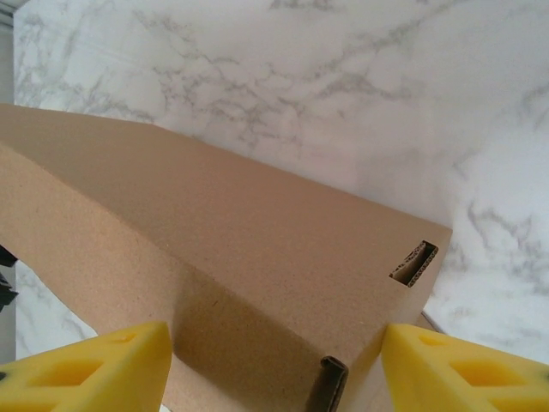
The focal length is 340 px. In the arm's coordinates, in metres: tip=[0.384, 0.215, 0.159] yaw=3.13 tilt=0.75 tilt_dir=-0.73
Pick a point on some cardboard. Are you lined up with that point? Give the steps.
Cardboard: at (277, 275)
Spot straight below the gripper: (276, 339)
Error right in the picture: about -0.001 m
Error up in the picture: about 0.018 m
Picture right, in the arm's axes = (cos(yaw), sin(yaw)) = (cos(3.13), sin(3.13)) = (-1.000, 0.012)
Picture up, in the arm's axes = (-sin(yaw), cos(yaw)) = (-0.012, -1.000)
Move = error right * picture right + error up * picture up = -0.001 * (-1.000, 0.012) + 0.018 * (-0.012, -1.000) = (0.001, -0.018) m
Target = tip + move = (0.384, 0.215) + (0.001, -0.018) = (0.385, 0.197) m
Distance to move = sqrt(0.001^2 + (-0.018)^2) = 0.018 m
Lined up (within 0.02 m)? 0.018 < 0.02, so yes
